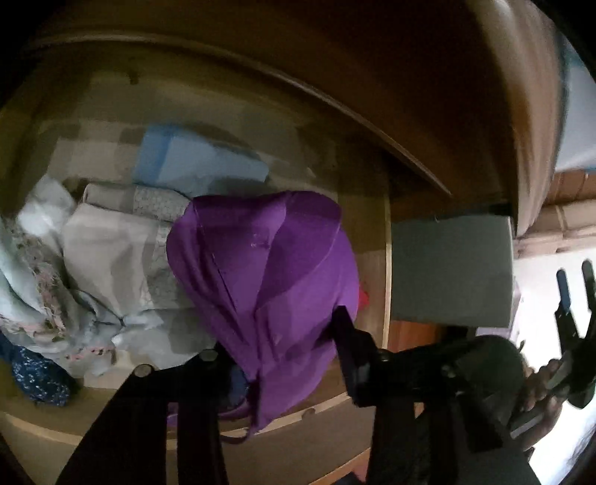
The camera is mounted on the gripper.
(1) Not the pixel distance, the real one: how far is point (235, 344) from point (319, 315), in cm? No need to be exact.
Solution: 4
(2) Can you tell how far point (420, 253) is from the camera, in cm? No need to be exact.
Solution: 30
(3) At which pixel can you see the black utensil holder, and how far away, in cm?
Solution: can't see any black utensil holder
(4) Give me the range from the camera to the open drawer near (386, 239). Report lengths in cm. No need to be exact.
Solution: 20
